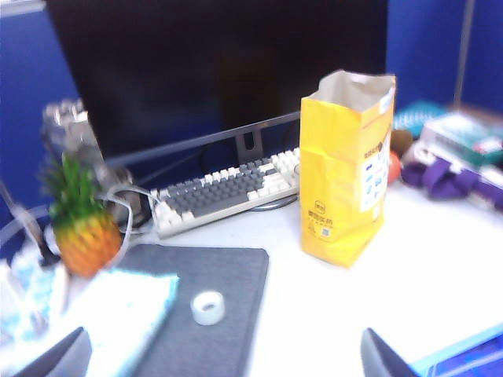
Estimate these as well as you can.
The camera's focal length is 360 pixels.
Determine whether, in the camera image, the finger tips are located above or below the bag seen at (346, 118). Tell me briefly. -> In the camera image, the finger tips are below the bag seen at (346, 118).
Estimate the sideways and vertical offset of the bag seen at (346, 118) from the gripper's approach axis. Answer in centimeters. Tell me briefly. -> Move 12 cm right and 6 cm down.
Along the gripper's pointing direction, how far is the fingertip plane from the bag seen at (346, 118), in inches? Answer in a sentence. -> Along the gripper's pointing direction, the bag seen at (346, 118) lies ahead of the fingertips by 15 in.
